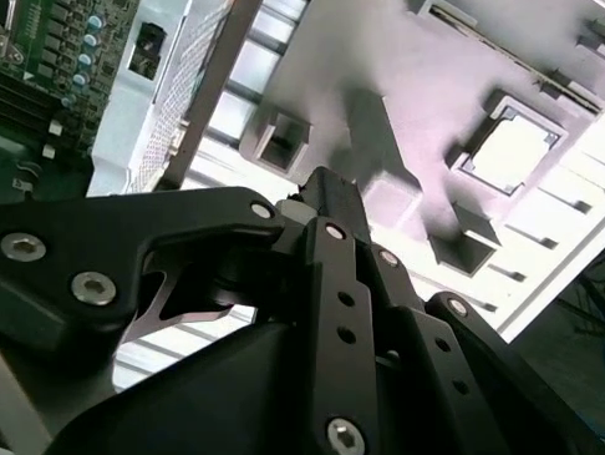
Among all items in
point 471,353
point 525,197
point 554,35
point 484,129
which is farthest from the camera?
point 525,197

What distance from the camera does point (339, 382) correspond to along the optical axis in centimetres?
7.5

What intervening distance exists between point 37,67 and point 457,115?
29.5 cm

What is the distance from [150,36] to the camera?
6.99 inches

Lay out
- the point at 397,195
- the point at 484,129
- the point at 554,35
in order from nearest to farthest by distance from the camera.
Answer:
1. the point at 397,195
2. the point at 554,35
3. the point at 484,129

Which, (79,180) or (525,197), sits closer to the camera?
(79,180)

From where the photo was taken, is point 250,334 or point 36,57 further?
point 36,57

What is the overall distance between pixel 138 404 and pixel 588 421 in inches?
83.37

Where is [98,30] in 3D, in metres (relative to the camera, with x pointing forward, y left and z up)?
(0.316, 0.132, 0.128)

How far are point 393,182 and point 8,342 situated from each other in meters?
0.186

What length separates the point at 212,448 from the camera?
64 millimetres

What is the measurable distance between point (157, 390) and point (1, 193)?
0.304 m

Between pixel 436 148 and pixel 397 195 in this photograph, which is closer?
pixel 397 195

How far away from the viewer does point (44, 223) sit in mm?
81

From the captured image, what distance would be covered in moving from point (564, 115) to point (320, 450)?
362 millimetres

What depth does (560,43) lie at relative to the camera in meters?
0.329

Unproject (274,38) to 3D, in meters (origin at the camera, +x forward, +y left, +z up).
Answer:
(0.338, 0.019, 0.130)

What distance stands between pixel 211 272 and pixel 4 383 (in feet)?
0.157

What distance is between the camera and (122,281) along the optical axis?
0.078 meters

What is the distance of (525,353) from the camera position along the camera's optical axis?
159.6 centimetres

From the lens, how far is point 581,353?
1.596 meters

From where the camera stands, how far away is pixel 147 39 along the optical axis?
17.8cm

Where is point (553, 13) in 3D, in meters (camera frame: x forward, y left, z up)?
(0.320, -0.163, 0.139)
